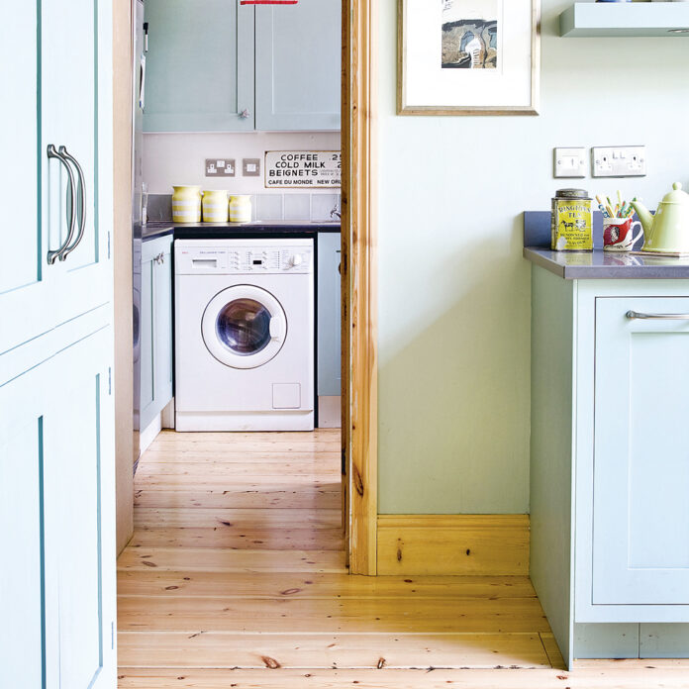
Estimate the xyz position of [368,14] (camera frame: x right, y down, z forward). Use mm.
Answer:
(67, -906, 2623)

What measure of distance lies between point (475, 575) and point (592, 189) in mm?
1162

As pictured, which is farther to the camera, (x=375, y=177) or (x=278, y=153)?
(x=278, y=153)

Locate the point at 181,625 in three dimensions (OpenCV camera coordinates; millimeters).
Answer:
(-416, 717, 2441)

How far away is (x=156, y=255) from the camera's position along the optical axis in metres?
4.17

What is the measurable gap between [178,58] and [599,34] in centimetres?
269

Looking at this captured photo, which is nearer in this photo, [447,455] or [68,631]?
[68,631]

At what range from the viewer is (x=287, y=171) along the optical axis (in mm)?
5137

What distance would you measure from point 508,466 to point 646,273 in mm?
857

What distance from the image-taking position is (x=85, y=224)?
153 cm

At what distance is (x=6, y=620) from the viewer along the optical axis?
125 cm

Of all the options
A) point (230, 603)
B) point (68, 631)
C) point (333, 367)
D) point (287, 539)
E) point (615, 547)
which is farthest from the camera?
point (333, 367)

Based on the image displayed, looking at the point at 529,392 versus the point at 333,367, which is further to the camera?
the point at 333,367

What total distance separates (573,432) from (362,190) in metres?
0.94

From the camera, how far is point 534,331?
2.69 meters

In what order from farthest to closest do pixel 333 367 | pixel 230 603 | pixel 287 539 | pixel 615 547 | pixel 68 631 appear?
1. pixel 333 367
2. pixel 287 539
3. pixel 230 603
4. pixel 615 547
5. pixel 68 631

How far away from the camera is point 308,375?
4.56 m

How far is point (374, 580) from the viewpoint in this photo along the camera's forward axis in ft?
9.01

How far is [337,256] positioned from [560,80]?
78.4 inches

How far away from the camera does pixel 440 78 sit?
2.66m

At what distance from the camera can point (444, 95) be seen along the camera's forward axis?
2668mm

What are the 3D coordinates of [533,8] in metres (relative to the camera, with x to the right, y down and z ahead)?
(0.52, -0.92, 2.63)

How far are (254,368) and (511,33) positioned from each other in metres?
2.32
